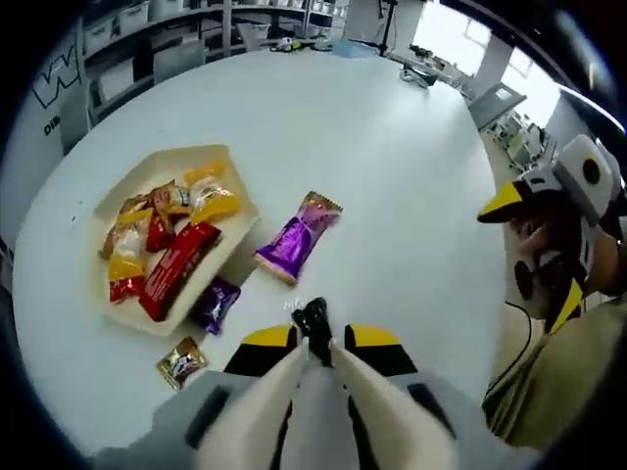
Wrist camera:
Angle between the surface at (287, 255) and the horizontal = 16°
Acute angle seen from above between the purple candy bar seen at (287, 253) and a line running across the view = 58°
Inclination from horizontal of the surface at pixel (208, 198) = 13°
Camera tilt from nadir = 32°
